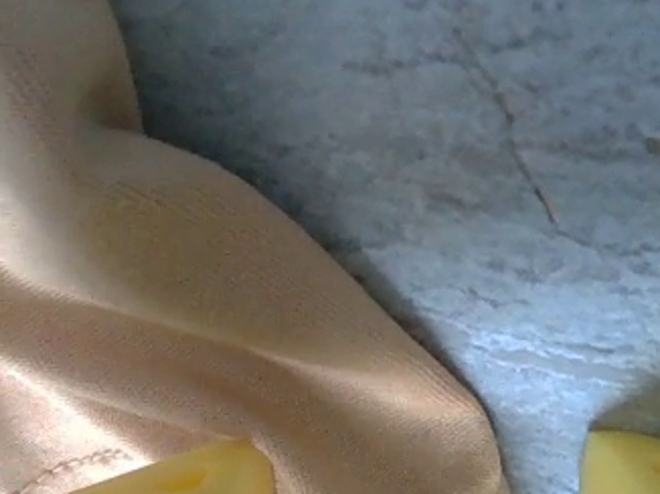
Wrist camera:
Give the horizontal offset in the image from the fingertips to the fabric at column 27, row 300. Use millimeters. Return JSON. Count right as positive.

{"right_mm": -43}

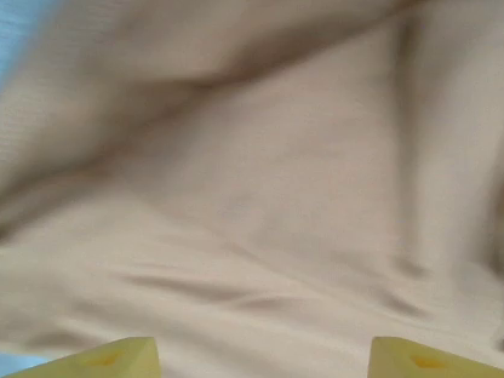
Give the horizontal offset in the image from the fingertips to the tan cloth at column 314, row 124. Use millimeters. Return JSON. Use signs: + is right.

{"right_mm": 15}

